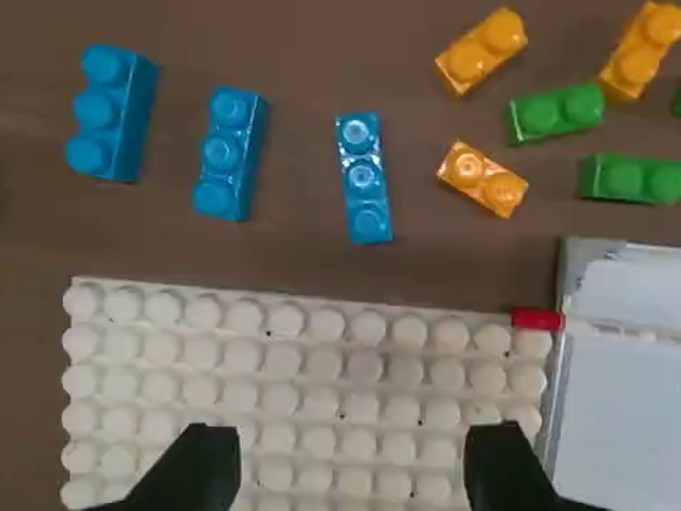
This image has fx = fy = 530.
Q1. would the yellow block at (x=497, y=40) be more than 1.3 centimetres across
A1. Yes

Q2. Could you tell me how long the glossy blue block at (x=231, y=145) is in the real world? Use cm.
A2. 9.0

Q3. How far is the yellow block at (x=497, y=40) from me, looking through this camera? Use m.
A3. 0.359

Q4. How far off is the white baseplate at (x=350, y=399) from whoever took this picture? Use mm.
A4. 410

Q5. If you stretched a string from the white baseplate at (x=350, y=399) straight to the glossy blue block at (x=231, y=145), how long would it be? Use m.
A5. 0.208

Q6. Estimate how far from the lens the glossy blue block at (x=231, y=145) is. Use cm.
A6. 37.0

